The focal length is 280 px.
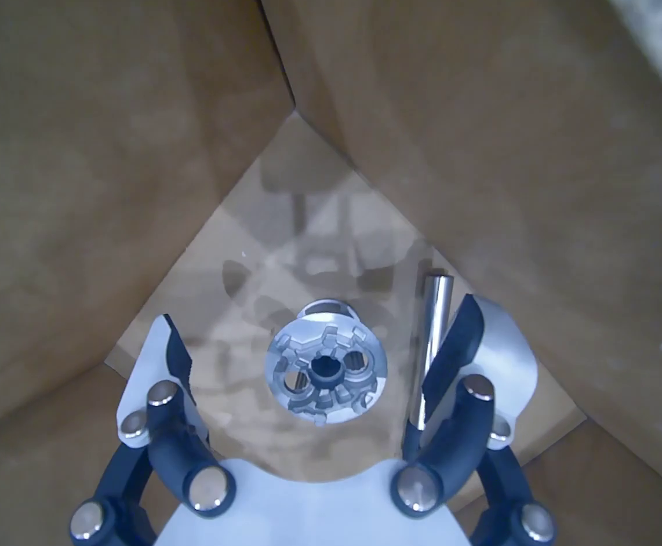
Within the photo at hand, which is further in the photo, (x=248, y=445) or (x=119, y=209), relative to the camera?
(x=248, y=445)

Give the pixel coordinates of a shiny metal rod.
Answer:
[435, 338]

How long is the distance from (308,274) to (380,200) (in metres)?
0.064

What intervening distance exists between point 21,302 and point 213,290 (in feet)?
0.328

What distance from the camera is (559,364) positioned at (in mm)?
157

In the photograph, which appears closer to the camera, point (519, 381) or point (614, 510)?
point (519, 381)

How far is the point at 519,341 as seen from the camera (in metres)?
0.079

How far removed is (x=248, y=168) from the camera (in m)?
0.169

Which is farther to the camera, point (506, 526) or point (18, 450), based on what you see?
point (18, 450)

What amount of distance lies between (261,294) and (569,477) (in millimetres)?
242

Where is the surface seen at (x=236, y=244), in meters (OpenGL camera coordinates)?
(-0.061, 0.016, -0.178)

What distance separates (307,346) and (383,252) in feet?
0.283

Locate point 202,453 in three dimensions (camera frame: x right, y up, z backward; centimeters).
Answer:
(-3.0, -4.3, -6.3)

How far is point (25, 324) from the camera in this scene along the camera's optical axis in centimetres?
9.5

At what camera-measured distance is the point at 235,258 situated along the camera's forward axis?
0.589ft

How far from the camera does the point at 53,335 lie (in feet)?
0.381

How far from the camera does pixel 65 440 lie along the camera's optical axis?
138 mm

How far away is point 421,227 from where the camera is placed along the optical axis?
164 millimetres
